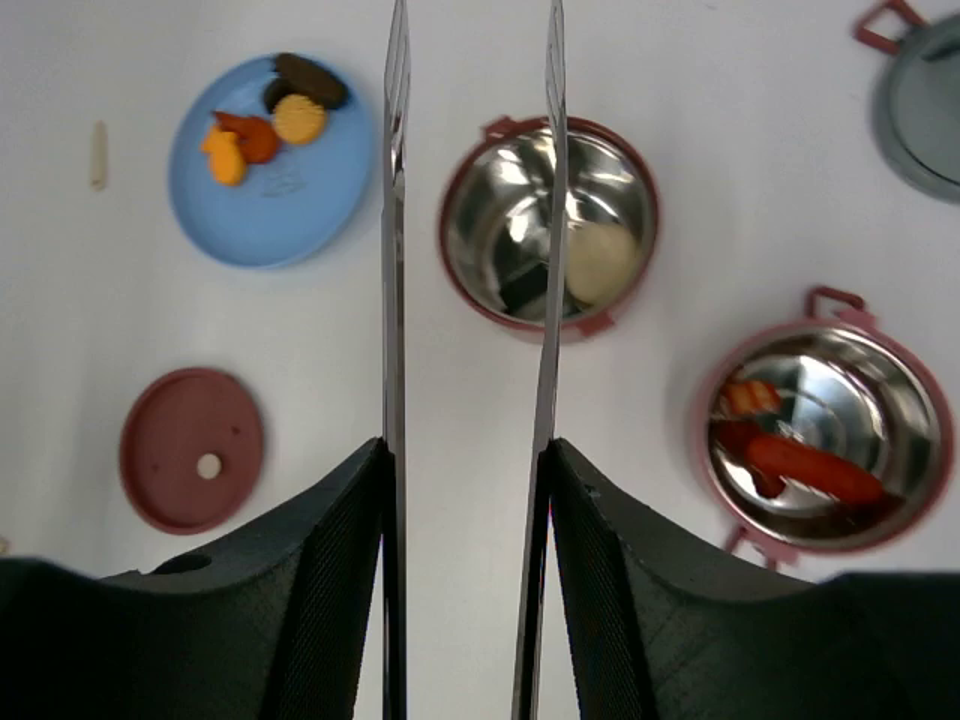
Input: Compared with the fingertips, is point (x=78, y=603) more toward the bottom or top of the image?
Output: Point (x=78, y=603) is closer to the bottom edge than the fingertips.
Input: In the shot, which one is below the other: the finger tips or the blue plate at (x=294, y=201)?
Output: The finger tips appear below the blue plate at (x=294, y=201) in the shot.
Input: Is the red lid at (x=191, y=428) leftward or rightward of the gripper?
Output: I'm going with left.
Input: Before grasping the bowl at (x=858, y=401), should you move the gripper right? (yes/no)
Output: Yes.
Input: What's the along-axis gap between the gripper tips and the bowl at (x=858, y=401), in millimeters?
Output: 154 mm or so.
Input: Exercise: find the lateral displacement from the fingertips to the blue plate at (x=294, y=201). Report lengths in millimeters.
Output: 160 mm left.
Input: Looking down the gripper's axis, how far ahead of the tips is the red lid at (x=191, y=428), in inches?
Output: Something like 8 in.
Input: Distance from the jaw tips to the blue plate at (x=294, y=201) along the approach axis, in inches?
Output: The blue plate at (x=294, y=201) is 14 in ahead.
